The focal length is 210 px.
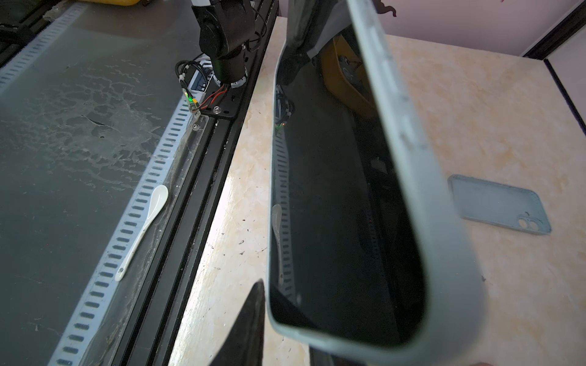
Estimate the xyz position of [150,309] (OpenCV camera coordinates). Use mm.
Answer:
(-171, 164, 263)

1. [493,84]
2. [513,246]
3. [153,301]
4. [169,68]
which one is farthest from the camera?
[493,84]

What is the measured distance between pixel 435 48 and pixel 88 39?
837 mm

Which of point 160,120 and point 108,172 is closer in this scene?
point 108,172

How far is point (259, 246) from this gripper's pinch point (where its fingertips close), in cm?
21.7

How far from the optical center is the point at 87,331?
0.248 m

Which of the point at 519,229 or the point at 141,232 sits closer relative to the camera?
the point at 141,232

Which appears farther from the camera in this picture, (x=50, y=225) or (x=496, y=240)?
(x=496, y=240)

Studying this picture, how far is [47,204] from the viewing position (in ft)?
1.008

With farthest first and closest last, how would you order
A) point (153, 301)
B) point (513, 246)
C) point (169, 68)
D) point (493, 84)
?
point (493, 84), point (169, 68), point (513, 246), point (153, 301)

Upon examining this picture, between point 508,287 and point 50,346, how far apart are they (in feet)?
1.972

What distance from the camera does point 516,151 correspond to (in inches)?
15.86

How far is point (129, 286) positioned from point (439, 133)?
0.576 meters

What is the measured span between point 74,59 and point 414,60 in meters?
0.770

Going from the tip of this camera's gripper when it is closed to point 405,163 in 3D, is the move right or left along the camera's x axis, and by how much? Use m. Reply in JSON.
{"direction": "right", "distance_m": 0.021}

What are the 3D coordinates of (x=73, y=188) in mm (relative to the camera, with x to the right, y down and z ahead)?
(-329, 22, 319)

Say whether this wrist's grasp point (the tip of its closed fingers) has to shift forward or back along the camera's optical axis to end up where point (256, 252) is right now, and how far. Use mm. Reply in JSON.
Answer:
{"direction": "forward", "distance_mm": 205}

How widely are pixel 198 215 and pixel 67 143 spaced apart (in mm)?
264

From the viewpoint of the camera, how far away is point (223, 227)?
31.2 centimetres

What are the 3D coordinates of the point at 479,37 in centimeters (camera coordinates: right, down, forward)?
(54.2, -35.3, 56.7)

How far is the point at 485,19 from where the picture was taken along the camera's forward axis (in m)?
0.535

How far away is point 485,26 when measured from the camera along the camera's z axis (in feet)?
1.791

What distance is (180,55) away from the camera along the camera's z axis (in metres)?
0.460

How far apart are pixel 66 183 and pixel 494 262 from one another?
67.1cm

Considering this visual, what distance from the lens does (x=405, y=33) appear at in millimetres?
591

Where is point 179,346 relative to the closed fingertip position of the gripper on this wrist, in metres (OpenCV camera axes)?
(-0.127, 0.147, 0.156)

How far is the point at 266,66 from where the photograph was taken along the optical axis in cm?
46.5
